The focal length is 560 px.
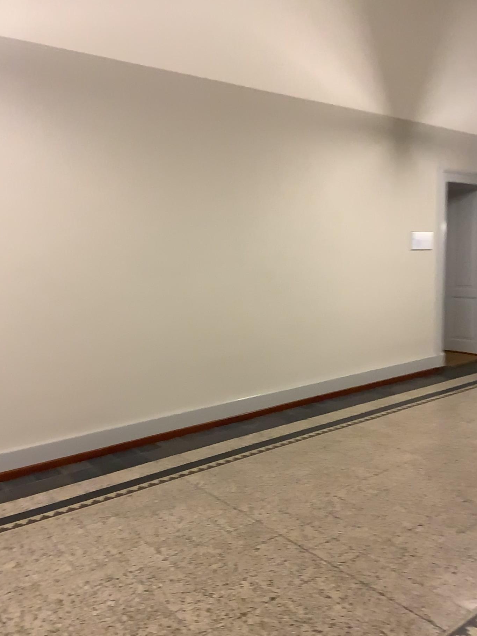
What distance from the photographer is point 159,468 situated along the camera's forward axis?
4012mm

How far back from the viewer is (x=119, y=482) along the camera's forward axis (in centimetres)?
379

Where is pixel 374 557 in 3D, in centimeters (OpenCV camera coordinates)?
(68, 120, 283)

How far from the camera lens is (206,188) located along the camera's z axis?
4.83 metres

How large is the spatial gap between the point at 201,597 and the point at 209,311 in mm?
2715

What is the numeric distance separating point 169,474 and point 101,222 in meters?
1.94

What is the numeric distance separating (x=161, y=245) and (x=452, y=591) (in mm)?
3180

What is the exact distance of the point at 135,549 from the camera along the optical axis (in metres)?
2.93

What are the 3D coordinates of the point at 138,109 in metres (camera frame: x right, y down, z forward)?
(-0.79, -1.64, 4.36)

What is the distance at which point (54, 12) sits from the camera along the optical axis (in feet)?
12.8

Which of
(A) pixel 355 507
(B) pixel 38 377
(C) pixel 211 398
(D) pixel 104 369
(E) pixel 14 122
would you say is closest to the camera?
(A) pixel 355 507

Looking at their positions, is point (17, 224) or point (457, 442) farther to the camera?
point (457, 442)

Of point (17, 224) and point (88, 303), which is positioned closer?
point (17, 224)

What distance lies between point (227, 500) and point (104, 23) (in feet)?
11.5

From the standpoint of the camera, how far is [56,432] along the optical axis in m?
4.17

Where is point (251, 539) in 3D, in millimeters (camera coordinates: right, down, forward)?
(66, 1185, 3021)

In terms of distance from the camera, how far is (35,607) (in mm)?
2487

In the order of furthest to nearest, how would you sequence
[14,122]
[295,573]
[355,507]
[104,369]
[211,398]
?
[211,398], [104,369], [14,122], [355,507], [295,573]

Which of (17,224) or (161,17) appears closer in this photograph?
(17,224)

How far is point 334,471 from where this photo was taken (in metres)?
3.94

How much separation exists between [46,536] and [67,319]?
161 centimetres

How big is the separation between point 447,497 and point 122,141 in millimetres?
3417

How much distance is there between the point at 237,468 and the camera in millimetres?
4012
